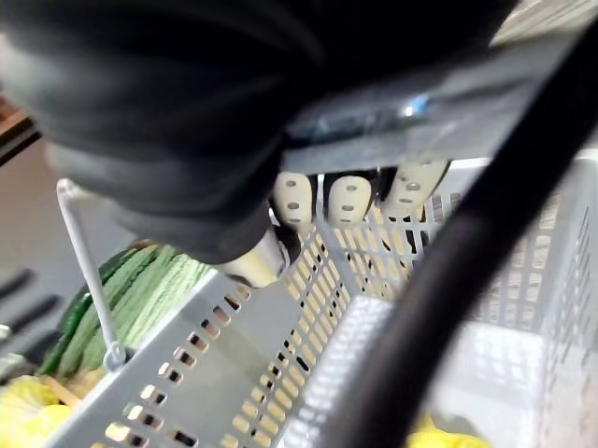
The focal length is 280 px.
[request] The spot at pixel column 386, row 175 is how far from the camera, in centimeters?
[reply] 9.3 centimeters.
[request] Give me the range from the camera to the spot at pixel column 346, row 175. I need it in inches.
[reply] 3.5 inches.
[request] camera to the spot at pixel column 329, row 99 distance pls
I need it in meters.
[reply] 0.062 meters.
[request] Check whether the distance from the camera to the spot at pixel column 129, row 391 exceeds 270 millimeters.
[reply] No.
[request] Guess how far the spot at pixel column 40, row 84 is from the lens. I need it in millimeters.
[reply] 44 millimeters.
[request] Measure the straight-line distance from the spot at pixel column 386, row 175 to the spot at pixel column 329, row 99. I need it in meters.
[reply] 0.040 meters.
